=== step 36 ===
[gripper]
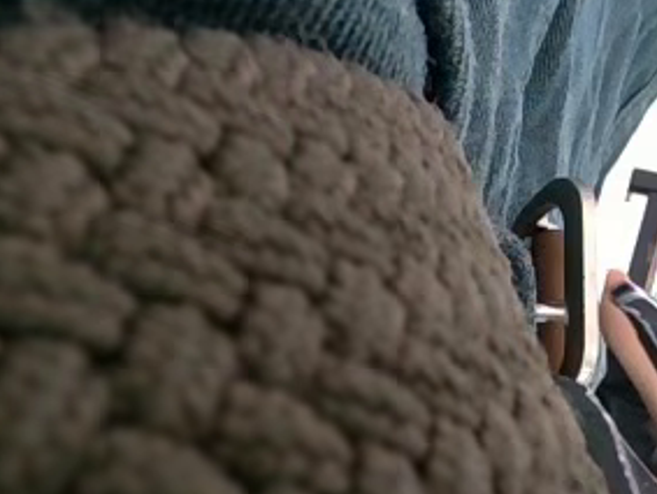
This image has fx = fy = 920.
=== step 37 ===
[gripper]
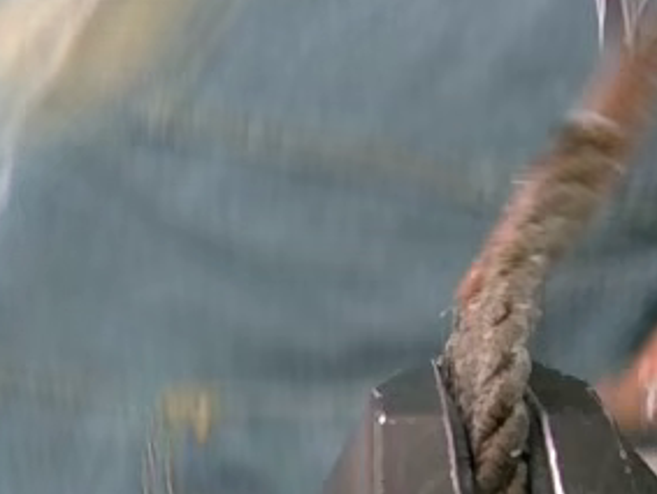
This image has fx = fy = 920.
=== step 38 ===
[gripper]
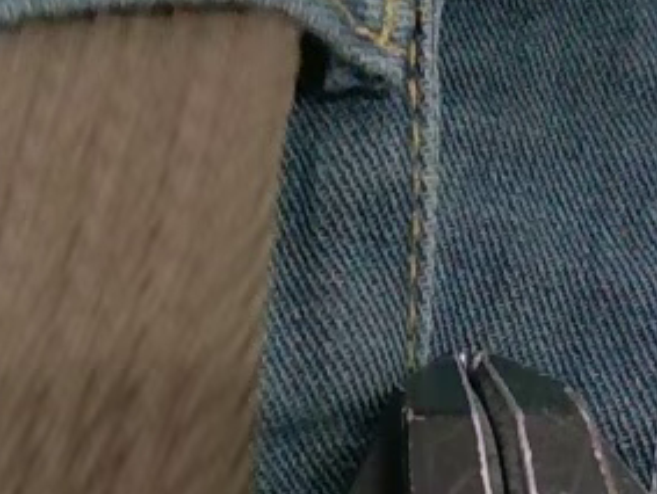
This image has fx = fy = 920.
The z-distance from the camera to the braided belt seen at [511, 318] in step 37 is 81 millimetres.
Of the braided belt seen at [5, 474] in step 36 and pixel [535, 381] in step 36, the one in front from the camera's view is the braided belt seen at [5, 474] in step 36.
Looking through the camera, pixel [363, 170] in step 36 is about 62 millimetres away.
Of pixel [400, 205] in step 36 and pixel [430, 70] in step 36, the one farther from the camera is pixel [430, 70] in step 36.
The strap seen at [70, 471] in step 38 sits 66 millimetres from the camera.
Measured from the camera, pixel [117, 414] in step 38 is 68 millimetres away.
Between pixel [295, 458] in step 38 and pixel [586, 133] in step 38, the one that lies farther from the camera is pixel [586, 133] in step 38.
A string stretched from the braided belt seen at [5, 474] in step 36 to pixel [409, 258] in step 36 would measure 28 millimetres.
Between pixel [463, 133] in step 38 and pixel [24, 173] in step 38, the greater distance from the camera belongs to pixel [463, 133] in step 38.
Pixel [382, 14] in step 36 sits 77 millimetres from the camera.
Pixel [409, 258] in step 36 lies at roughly 60 millimetres from the camera.
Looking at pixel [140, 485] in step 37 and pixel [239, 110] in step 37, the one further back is pixel [239, 110] in step 37.
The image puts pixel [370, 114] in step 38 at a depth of 93 millimetres.
